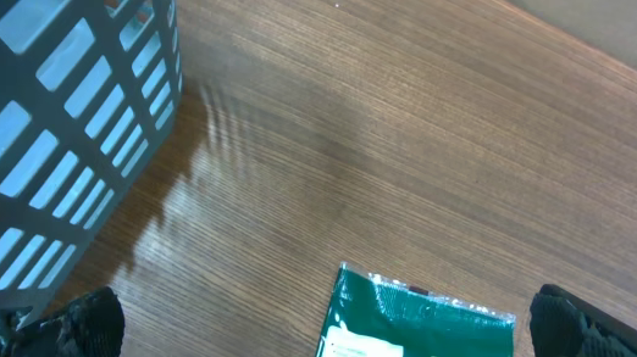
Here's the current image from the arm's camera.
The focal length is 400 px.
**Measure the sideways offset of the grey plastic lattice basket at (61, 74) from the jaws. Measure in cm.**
Left: 9.8 centimeters.

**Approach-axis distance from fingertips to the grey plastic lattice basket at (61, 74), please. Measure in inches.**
2.9 inches.

